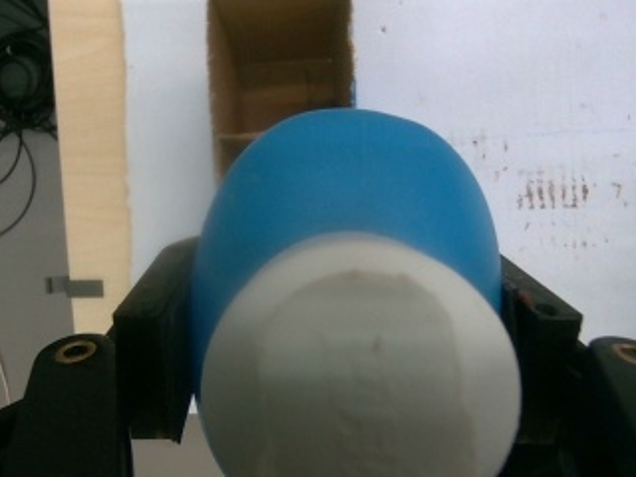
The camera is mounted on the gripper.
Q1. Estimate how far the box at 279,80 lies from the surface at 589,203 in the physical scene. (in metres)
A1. Around 0.349 m

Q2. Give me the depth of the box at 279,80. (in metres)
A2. Around 0.449 m

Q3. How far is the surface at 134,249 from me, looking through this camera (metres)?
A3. Around 0.473 m

